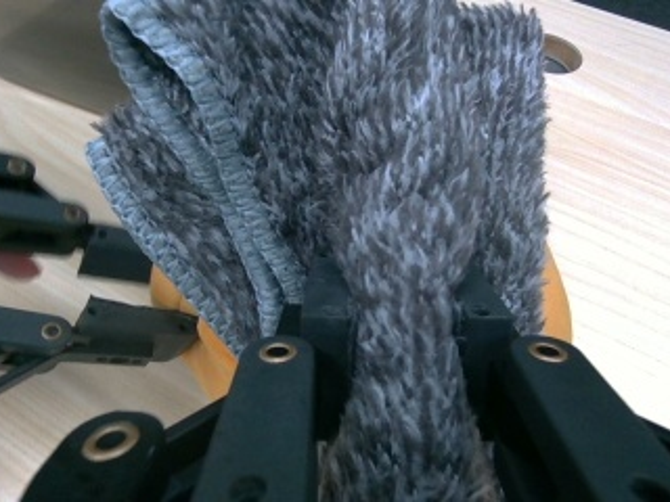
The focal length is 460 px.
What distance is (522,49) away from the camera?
110 mm

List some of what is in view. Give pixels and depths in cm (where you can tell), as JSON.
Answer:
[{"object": "orange cloth", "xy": [218, 362]}, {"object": "grey fuzzy towel", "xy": [375, 137], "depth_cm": 8.3}]

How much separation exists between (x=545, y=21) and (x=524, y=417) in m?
0.382

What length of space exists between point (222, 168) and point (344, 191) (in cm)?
2.7

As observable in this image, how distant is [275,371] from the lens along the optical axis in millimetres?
67

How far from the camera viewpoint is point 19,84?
11.50 inches

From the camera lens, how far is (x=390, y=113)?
3.26 inches

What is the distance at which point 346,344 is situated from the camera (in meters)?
0.075

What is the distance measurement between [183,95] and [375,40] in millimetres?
41

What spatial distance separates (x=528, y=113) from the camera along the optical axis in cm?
11.1

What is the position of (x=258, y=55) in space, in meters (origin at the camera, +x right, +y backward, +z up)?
(-0.016, -0.094, 0.040)

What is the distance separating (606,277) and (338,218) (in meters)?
0.201

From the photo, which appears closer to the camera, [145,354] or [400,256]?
[400,256]

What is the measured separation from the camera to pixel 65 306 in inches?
8.39

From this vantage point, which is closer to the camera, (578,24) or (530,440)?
(530,440)

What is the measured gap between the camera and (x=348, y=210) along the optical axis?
8.4 centimetres

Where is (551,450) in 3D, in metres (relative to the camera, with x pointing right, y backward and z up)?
(0.027, -0.055, -0.025)

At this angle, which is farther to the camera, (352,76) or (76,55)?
(76,55)
